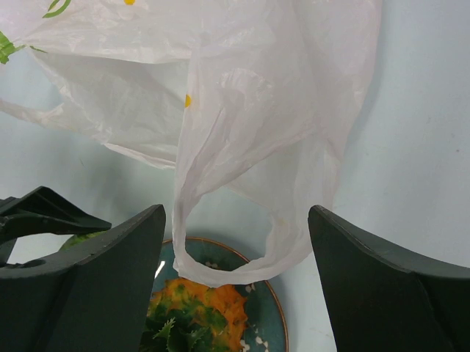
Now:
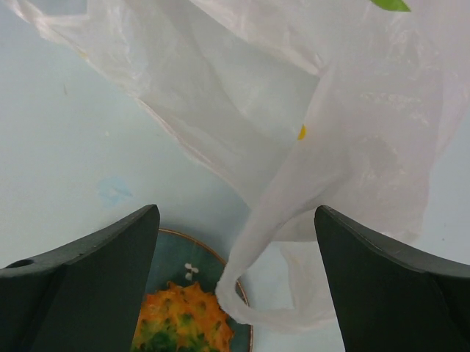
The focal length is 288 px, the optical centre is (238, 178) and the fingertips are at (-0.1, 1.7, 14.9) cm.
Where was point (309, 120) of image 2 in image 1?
[190, 89]
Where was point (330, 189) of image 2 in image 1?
[225, 129]
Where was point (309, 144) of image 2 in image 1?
[195, 105]
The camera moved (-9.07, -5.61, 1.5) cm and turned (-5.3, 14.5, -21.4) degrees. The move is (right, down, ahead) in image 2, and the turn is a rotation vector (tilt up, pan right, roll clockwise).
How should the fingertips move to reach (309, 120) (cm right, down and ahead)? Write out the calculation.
Match in image 1: (190, 89)
Lens distortion: small
Without the rotation = (190, 89) rotated by (5.3, -14.5, 21.4) degrees = (155, 26)
Shift in x = 155 - 309 = -154 px
Pixels from centre = 155 - 238 = -83 px
Depth = (focal length * move right - pixels from centre * move ahead) / shift = (288 * (-9.07) - (-83) * 1.5) / (-154) = (-2612.16 - (-124.5)) / (-154) = -2487.66 / (-154) = 16.2 cm
Right of the camera = (x - centre x) * depth / focal length = (309 - 238) * 16.2 / 288 = 4.0 cm
Down from the camera = (y - centre y) * depth / focal length = (120 - 178) * 16.2 / 288 = -3.3 cm
From the fingertips = (right, down, depth) - fingertips = (4.0, -3.3, 16.2) - (-0.1, 1.7, 14.9) = (4.1, -5.0, 1.3) cm
Between the fingers? no
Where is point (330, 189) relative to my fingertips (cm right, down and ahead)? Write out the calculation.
Match in image 1: (225, 129)
Lens distortion: small
Without the rotation = (225, 129) rotated by (5.3, -14.5, 21.4) degrees = (176, 84)
Shift in x = 176 - 330 = -154 px
Pixels from centre = 176 - 238 = -62 px
Depth = (focal length * move right - pixels from centre * move ahead) / shift = (288 * (-9.07) - (-62) * 1.5) / (-154) = (-2612.16 - (-93)) / (-154) = -2519.16 / (-154) = 16.4 cm
Right of the camera = (x - centre x) * depth / focal length = (330 - 238) * 16.4 / 288 = 5.2 cm
Down from the camera = (y - centre y) * depth / focal length = (189 - 178) * 16.4 / 288 = 0.6 cm
From the fingertips = (right, down, depth) - fingertips = (5.2, 0.6, 16.4) - (-0.1, 1.7, 14.9) = (5.3, -1.1, 1.5) cm
Between the fingers? no
